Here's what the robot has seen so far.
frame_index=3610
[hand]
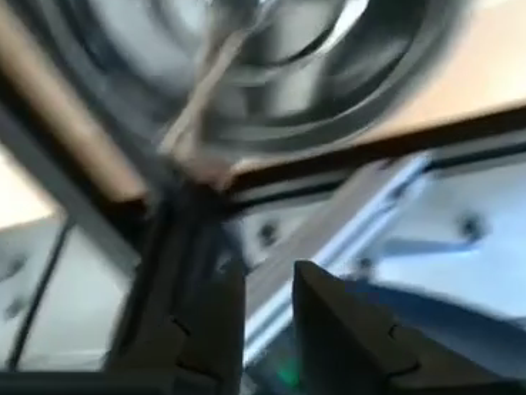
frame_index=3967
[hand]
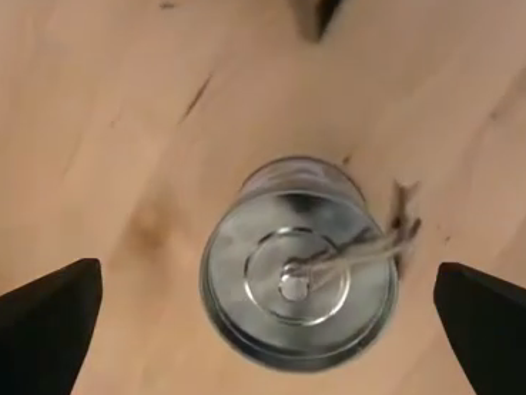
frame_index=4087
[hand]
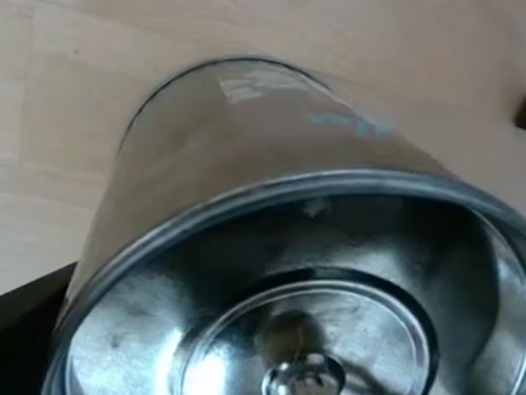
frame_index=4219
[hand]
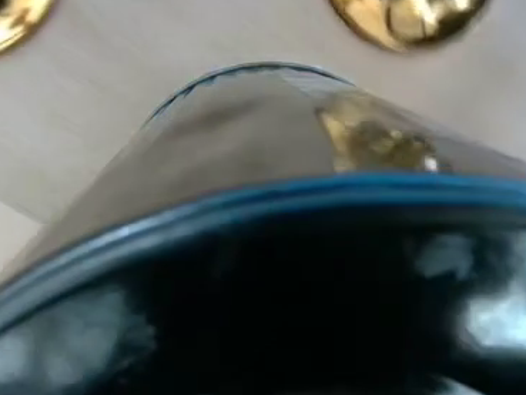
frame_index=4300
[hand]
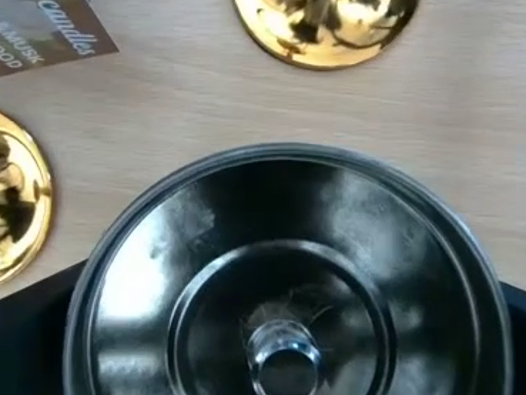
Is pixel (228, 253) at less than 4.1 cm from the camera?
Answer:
no
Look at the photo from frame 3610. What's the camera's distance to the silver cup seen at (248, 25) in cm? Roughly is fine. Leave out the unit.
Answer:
18
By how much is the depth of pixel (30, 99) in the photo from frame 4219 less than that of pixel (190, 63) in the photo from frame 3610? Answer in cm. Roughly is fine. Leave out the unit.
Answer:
5
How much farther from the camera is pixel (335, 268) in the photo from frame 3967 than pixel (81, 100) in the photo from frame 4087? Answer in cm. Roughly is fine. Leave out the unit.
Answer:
6
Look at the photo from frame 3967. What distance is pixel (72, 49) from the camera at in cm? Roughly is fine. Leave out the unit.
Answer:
26
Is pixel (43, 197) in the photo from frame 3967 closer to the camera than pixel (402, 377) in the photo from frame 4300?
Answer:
no
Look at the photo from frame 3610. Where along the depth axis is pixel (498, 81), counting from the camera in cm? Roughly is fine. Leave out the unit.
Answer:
19
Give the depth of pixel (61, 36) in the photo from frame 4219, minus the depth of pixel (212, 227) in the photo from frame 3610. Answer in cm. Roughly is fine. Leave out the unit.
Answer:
-10
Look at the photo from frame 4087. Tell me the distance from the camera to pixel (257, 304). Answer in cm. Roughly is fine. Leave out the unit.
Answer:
8
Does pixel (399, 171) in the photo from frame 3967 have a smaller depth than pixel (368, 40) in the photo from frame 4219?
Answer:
no
